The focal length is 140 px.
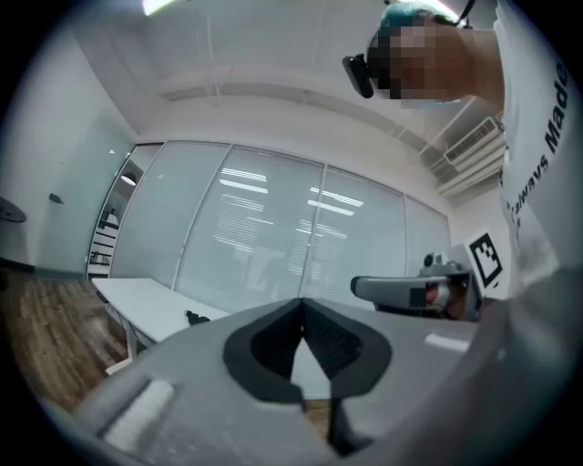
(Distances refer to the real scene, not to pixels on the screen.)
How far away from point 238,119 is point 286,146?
3.532 feet

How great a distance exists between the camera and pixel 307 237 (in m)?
1.489

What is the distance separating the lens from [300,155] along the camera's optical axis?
1.733 m

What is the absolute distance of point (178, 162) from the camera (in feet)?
5.071

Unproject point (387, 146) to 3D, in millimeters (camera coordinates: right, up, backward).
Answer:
(1783, 1649, -2049)

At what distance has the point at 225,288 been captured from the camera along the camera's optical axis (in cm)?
126.7

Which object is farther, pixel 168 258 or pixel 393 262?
pixel 393 262

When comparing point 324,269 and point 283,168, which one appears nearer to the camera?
point 324,269

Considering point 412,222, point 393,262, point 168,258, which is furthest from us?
point 412,222

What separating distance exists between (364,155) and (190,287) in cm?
298.0

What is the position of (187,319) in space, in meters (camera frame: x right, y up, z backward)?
(-0.964, -0.785, -0.941)

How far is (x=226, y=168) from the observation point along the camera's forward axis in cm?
159.1

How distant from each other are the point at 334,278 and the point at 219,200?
1.572m

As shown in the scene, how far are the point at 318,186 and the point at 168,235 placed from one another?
1938 mm

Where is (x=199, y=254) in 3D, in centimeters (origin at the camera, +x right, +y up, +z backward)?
(-101.1, -23.4, -131.1)

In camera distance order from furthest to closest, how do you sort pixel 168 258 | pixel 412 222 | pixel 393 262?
pixel 412 222 > pixel 393 262 > pixel 168 258

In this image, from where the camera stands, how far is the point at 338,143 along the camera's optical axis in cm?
188.6

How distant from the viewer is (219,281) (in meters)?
1.274

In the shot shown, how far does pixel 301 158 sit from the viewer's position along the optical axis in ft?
5.690

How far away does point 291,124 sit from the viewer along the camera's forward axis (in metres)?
1.892

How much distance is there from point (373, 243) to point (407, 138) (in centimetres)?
254.1

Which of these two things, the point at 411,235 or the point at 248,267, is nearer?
the point at 248,267

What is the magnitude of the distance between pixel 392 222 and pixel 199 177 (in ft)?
8.769
